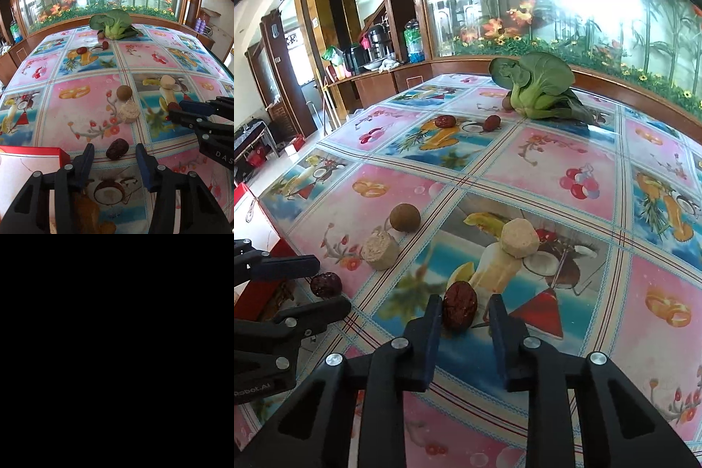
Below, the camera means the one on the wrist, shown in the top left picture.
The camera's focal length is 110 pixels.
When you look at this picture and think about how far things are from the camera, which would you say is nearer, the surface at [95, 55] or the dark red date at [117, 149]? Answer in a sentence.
The dark red date at [117, 149] is closer.
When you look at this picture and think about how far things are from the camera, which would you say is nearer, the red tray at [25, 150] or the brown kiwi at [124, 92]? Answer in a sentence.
The red tray is closer.
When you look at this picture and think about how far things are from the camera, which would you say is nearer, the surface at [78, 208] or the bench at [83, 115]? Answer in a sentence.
The surface at [78, 208] is closer.
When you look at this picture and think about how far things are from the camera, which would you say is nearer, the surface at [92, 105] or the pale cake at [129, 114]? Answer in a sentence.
The pale cake at [129, 114] is closer.
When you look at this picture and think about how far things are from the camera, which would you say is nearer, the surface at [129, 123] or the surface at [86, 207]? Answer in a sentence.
The surface at [86, 207] is closer.
